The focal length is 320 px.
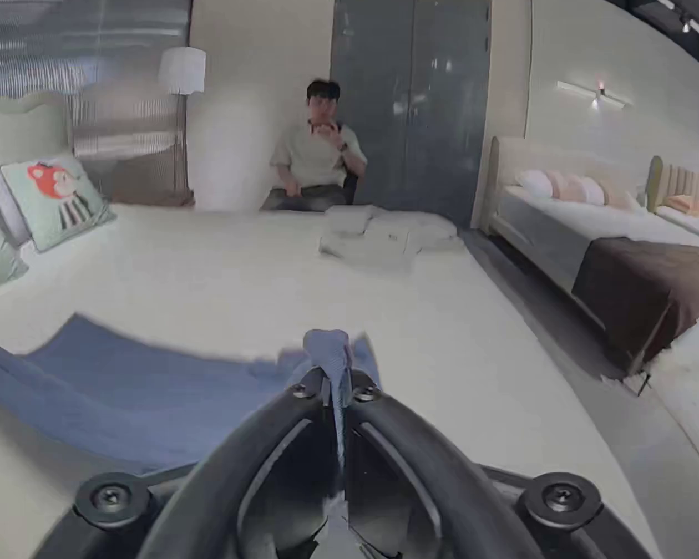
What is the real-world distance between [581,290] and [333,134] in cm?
163.0

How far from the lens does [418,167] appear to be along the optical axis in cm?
272.3

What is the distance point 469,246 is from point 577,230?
112.1 centimetres

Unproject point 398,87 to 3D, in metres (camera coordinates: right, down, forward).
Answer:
(0.434, -1.657, 2.383)

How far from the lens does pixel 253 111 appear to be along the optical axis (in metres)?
2.460

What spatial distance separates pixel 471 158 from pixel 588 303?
5.991 ft

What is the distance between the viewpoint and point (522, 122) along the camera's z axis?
8.090 ft

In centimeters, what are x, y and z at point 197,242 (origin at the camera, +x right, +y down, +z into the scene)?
(-50.1, -11.2, 95.6)

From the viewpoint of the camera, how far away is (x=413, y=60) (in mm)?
2258

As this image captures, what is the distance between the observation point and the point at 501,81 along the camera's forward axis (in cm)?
229.7

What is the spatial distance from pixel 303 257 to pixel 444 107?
2.341m

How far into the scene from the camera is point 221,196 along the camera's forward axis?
2.822 metres

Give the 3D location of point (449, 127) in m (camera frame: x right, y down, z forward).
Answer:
(0.917, -1.353, 2.539)

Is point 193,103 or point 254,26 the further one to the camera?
point 193,103

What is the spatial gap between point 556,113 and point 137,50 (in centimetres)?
374.2

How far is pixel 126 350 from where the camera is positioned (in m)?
0.482

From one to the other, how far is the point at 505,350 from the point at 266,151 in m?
2.655

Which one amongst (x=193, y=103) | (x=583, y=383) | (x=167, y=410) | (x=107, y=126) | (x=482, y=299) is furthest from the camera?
(x=193, y=103)

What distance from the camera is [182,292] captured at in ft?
2.233

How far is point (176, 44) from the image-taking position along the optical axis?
196.0 cm

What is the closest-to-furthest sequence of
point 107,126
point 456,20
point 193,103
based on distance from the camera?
point 107,126 < point 456,20 < point 193,103

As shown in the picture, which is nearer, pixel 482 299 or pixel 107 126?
pixel 482 299
